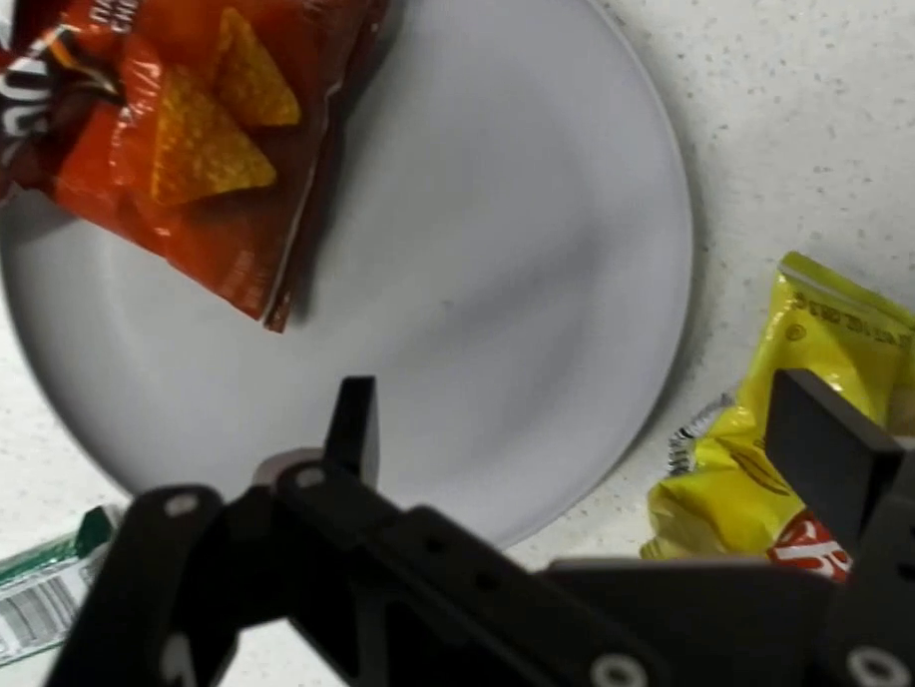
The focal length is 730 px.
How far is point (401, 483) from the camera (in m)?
0.31
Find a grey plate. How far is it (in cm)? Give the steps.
Pixel: (503, 281)
Edges: (105, 469), (670, 128)
Size in the image = √((670 − 105)² + (469 − 128)²) = 660 px
Physical size ≈ 26.1 cm
Depth = focal length × physical size ÷ size in the image = 730 × 26.1 ÷ 660 = 28.9 cm
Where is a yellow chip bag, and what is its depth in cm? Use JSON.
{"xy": [906, 373], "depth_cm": 26.0}
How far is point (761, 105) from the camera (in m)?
0.28
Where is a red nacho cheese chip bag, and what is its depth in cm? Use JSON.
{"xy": [144, 106], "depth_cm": 22.0}
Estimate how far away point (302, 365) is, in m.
0.30
